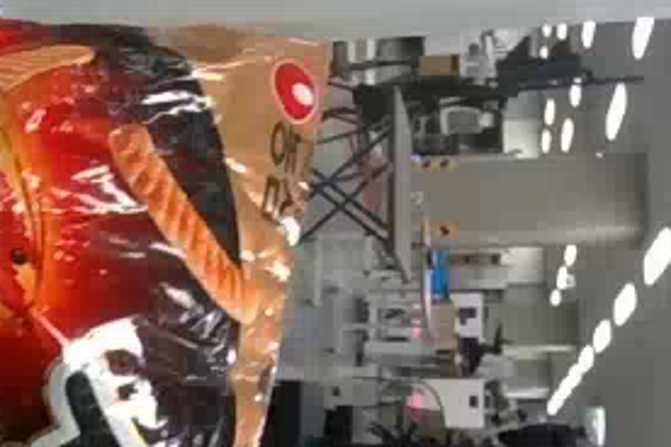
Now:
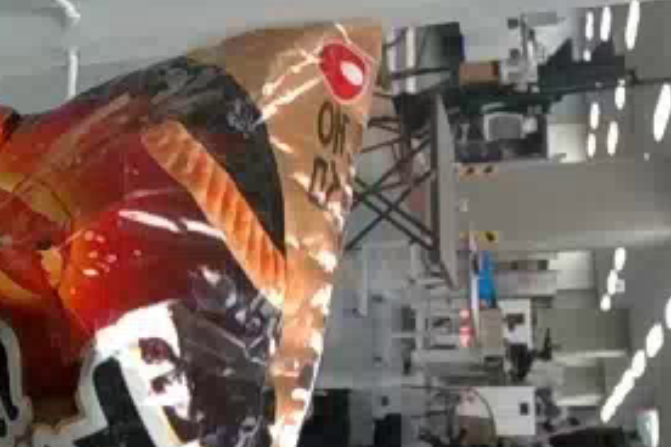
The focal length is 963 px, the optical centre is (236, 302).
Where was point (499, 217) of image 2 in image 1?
[454, 210]
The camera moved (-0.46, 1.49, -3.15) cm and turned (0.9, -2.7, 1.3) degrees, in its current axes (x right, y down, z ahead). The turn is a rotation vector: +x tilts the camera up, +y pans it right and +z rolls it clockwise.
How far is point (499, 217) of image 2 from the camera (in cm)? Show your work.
In image 1: (454, 210)
Lens distortion: small
Without the rotation = (454, 210) rotated by (-0.9, 2.7, -1.3) degrees = (500, 219)
Disparity in y = 219 - 217 = 2 px, too small to triangulate
Depth by eye ≈ 539.3 cm
